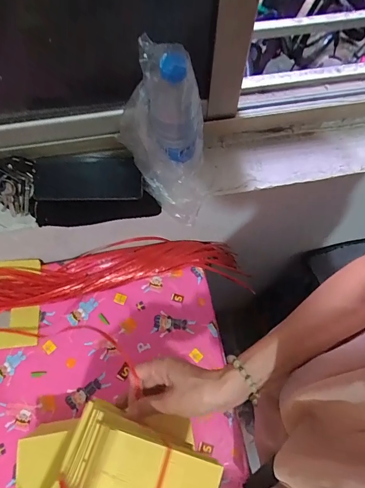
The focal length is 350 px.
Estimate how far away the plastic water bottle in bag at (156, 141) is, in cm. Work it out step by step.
Edge pixels: (166, 43), (172, 216)
Physical size ~ 25.5 cm
Size in the image = sqrt((172 - 166)**2 + (216 - 43)**2) = 173 px
Depth = focal length * physical size / size in the image = 350 * 25.5 / 173 = 51.6 cm
